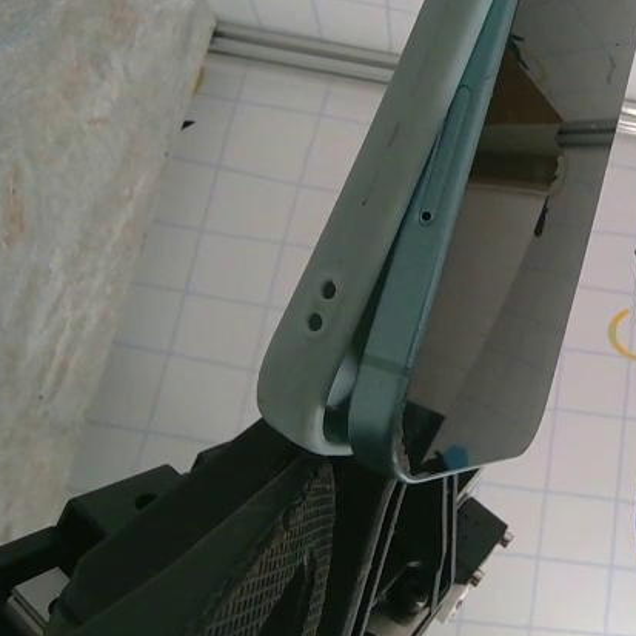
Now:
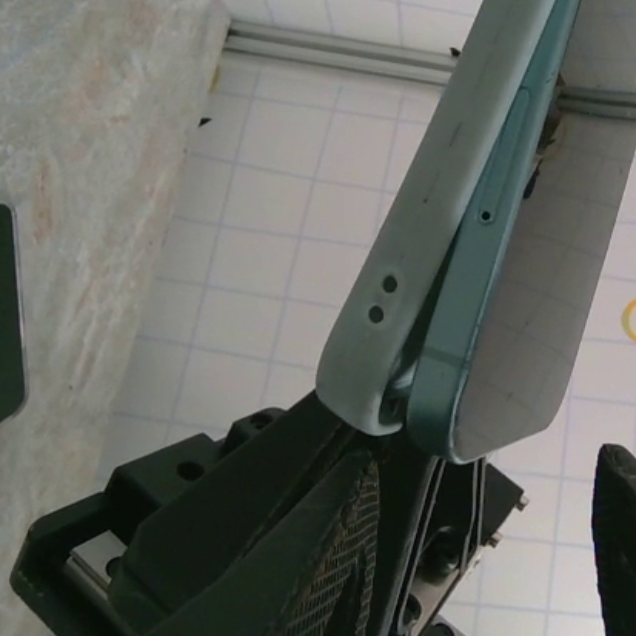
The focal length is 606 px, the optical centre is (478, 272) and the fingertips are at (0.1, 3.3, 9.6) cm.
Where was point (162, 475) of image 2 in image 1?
[118, 507]
